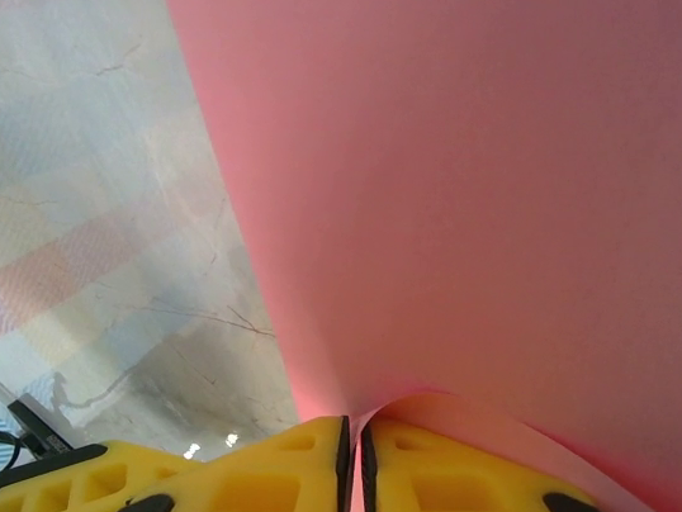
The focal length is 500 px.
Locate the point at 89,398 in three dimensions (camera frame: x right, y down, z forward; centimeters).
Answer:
(-12.4, 7.0, 24.6)

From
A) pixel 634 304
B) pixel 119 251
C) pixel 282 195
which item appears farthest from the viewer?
pixel 119 251

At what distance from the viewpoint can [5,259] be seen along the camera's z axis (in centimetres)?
19.7

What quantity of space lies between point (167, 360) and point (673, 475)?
0.124 meters

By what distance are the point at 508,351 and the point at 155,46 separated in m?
0.065

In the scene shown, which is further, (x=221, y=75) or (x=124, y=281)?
(x=124, y=281)

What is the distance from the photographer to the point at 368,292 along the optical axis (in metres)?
0.073

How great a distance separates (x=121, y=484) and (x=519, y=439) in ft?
0.352

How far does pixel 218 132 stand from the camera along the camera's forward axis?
0.075 metres

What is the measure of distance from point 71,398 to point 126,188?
0.223m

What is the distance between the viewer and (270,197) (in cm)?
7.5

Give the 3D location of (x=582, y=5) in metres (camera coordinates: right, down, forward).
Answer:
(0.019, -0.020, 0.039)

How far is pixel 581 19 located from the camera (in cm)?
3.9

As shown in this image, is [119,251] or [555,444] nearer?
[555,444]

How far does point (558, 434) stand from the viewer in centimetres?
6.4

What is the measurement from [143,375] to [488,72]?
0.513 ft

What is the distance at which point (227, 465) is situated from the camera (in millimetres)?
72

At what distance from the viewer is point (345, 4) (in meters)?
0.051

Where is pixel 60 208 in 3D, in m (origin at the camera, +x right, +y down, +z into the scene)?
(-0.074, -0.013, 0.132)

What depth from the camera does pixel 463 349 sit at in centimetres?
6.7

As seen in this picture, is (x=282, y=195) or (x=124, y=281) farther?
(x=124, y=281)

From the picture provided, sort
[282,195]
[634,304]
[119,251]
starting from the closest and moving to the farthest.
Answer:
1. [634,304]
2. [282,195]
3. [119,251]

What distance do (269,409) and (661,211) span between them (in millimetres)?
97
